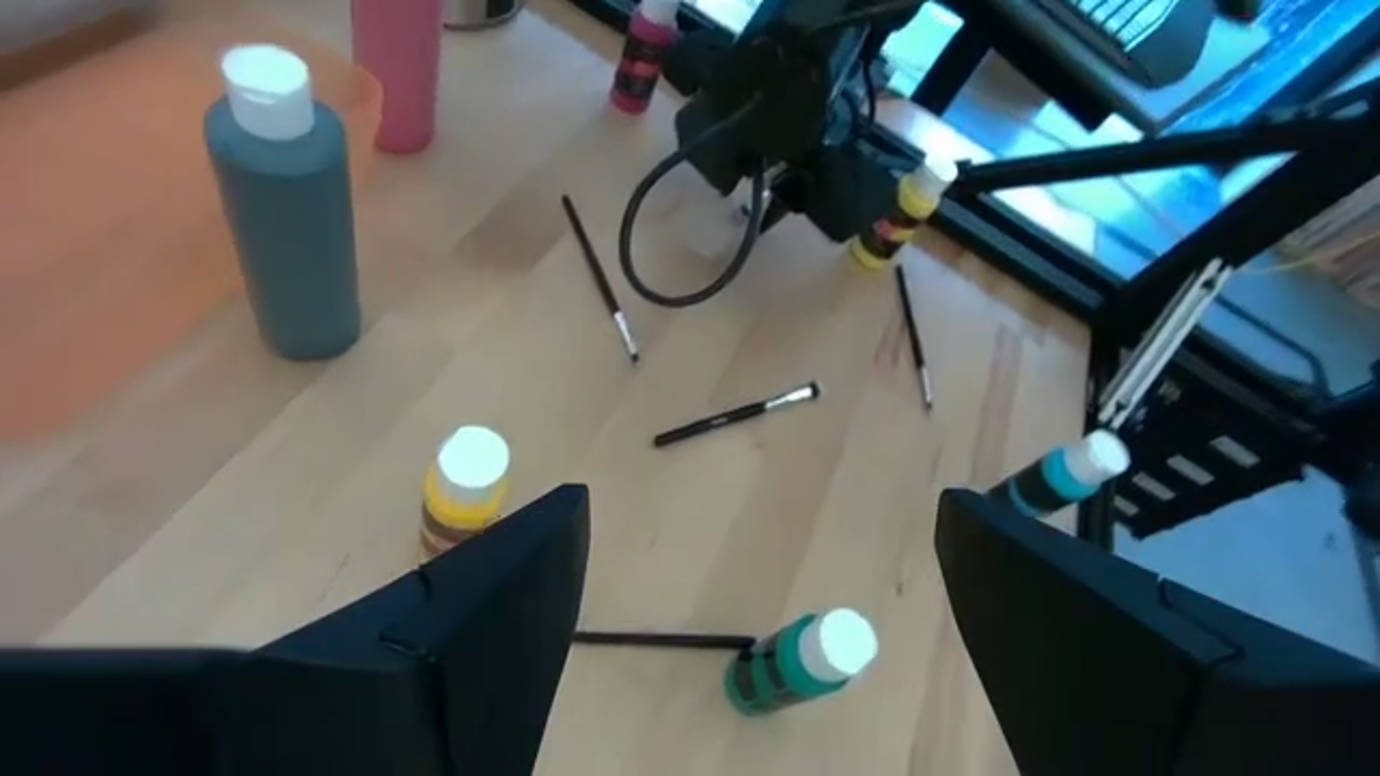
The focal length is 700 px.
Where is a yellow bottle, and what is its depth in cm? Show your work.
Pixel: (932, 175)
Edges: (861, 263), (946, 160)
Size in the image = sqrt((946 - 861)**2 + (263 - 160)**2) = 134 px
Real size ~ 10.0 cm
Depth = focal length * real size / size in the image = 700 * 10.0 / 134 = 52.2 cm
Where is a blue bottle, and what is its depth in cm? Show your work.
Pixel: (274, 132)
Edges: (227, 216), (350, 185)
Size in the image = sqrt((350 - 227)**2 + (216 - 185)**2) = 127 px
Real size ~ 4.9 cm
Depth = focal length * real size / size in the image = 700 * 4.9 / 127 = 27.0 cm
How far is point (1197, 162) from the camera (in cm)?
51.2
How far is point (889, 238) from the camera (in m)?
0.548
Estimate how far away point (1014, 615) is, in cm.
8.4
